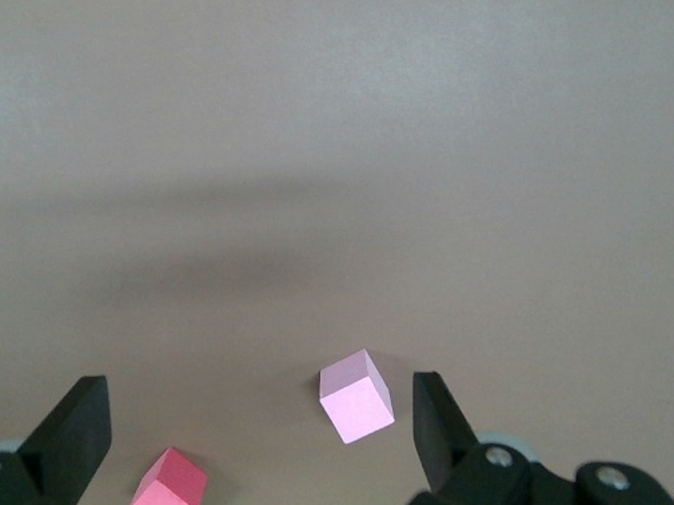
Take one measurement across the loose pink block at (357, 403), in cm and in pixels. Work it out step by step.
True span ≈ 8.1 cm
Opposite edges: (337, 363), (372, 432)
Span in the image = √((372 − 337)² + (432 − 363)²) = 77 px
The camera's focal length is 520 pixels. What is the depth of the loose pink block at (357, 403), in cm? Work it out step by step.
Depth = focal length × true span / span in the image = 520 × 8.1 / 77 = 54.7 cm
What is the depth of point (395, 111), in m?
0.557
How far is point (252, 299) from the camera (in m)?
0.600
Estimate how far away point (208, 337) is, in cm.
61.0
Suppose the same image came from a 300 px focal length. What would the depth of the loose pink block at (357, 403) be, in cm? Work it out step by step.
Depth = focal length × true span / span in the image = 300 × 8.1 / 77 = 31.6 cm
